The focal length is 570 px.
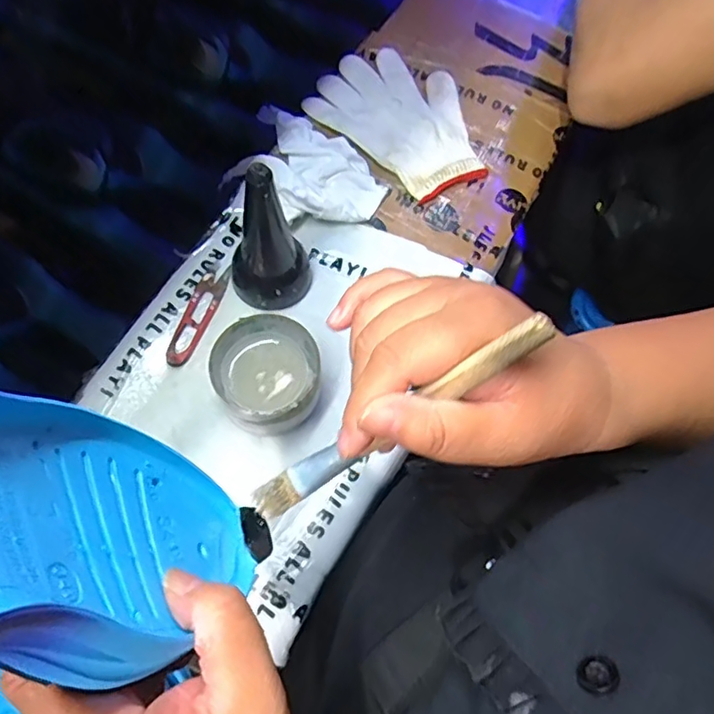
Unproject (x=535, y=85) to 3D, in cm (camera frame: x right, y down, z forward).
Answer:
(20.1, -30.7, 64.2)

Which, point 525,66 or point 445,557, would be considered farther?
point 525,66

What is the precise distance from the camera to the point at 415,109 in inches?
23.58

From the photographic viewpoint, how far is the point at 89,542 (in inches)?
7.65

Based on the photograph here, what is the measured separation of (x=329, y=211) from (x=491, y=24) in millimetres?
354

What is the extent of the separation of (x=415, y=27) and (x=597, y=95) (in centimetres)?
25.5

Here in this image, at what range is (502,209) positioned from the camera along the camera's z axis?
0.570 meters

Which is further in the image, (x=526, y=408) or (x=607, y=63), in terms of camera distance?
(x=607, y=63)

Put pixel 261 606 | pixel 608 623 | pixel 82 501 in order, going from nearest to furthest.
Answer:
pixel 608 623 → pixel 82 501 → pixel 261 606

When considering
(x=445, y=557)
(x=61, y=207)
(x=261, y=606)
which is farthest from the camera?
(x=61, y=207)

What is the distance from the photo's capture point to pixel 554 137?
614mm

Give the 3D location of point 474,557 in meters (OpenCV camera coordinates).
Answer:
(0.057, 0.097, 0.276)

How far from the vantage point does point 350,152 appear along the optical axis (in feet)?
1.815

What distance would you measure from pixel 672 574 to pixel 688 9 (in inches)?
18.28

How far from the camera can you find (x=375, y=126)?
1.923 ft

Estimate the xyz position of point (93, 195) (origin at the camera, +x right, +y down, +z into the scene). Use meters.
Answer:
(-0.264, -0.162, 0.570)

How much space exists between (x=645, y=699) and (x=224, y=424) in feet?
1.189

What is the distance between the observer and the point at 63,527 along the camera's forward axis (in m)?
0.186

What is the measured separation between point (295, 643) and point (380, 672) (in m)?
0.162

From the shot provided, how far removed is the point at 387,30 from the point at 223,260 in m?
0.355

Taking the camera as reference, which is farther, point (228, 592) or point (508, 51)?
point (508, 51)

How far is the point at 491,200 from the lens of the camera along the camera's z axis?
57.4 cm

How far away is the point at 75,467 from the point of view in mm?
206
